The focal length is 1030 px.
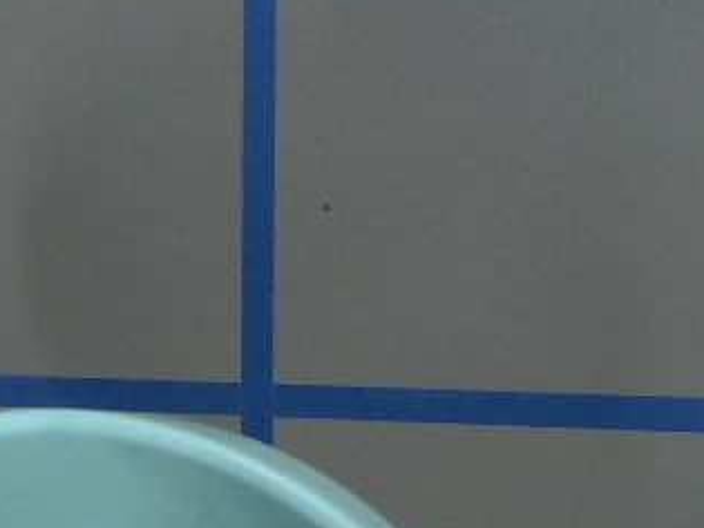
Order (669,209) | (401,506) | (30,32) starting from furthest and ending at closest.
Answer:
(30,32)
(401,506)
(669,209)

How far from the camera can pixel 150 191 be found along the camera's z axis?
31.7cm

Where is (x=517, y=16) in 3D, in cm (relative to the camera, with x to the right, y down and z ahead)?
(4.7, -7.0, 28.9)

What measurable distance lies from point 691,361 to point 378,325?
90mm

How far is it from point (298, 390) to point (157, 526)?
0.115m

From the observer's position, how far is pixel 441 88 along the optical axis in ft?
0.969

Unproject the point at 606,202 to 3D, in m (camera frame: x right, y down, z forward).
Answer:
(0.072, -0.017, 0.285)

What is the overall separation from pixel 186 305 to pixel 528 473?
0.113 m

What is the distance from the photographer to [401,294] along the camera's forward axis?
300 mm

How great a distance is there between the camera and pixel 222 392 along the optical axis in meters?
0.313

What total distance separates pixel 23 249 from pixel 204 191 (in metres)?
0.061

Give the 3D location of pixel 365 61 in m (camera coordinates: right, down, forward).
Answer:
(0.004, -0.058, 0.300)

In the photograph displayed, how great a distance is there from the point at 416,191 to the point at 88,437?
0.137m

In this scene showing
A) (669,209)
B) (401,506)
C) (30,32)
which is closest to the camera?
(669,209)

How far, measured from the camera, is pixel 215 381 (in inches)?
12.36

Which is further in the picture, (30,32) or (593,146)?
(30,32)

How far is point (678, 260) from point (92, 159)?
17.6cm

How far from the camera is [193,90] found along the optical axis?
312 millimetres

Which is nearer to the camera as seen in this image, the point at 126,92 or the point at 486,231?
the point at 486,231

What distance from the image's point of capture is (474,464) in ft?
0.972

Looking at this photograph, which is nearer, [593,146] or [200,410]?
[593,146]

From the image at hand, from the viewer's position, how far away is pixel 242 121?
1.015 ft

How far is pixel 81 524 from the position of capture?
0.643 ft
